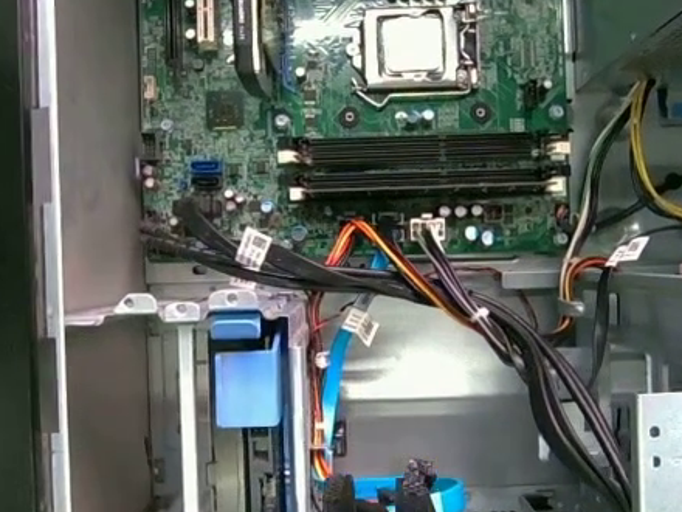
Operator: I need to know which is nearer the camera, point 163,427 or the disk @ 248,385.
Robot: I'd say the disk @ 248,385.
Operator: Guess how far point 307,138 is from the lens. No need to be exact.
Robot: Around 0.34m.
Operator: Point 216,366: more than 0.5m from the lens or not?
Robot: no
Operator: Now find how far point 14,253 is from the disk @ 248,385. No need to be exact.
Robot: 0.09m
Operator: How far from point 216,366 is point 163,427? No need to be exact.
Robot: They're about 0.18m apart.
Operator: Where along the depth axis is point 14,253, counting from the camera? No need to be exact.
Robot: The depth is 0.20m.
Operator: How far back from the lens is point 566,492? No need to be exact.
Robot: Roughly 0.36m.
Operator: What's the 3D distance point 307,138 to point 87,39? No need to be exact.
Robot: About 0.12m.
